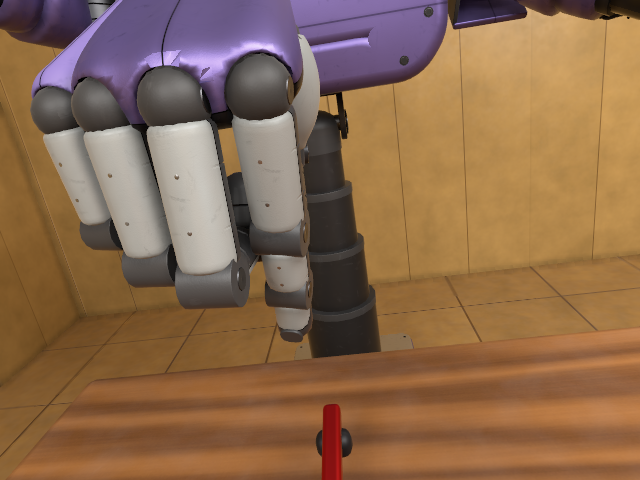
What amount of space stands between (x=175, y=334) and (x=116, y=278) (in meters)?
0.577

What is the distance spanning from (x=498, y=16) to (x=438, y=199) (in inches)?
59.41

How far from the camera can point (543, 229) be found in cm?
225.4

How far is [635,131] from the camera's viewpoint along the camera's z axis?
2.071m

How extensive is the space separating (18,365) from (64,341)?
248 mm

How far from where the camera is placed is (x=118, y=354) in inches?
82.40

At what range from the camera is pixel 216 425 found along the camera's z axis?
0.433 m

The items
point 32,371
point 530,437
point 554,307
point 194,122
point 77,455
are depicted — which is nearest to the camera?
point 194,122

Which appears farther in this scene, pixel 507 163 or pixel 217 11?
pixel 507 163

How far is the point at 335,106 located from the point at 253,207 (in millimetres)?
1994

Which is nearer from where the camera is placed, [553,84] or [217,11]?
[217,11]

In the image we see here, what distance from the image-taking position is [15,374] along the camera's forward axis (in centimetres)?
205.9

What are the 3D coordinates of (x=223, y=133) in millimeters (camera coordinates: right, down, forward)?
(-487, -538, 2173)

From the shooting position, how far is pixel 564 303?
1931 mm

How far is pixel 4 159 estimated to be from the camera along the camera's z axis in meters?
2.157

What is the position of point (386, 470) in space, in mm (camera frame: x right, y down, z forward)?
(55, 189, 353)

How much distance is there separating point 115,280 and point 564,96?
2.548 meters

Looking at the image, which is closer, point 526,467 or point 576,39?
point 526,467

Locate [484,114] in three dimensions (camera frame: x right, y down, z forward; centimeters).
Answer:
(79.5, -60.7, 208.0)

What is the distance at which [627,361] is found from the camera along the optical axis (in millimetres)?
432

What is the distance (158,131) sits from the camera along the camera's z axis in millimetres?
179

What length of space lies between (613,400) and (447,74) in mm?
1915

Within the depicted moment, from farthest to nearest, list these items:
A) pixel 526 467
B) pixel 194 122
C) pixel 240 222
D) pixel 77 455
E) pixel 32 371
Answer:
pixel 32 371 → pixel 77 455 → pixel 526 467 → pixel 240 222 → pixel 194 122
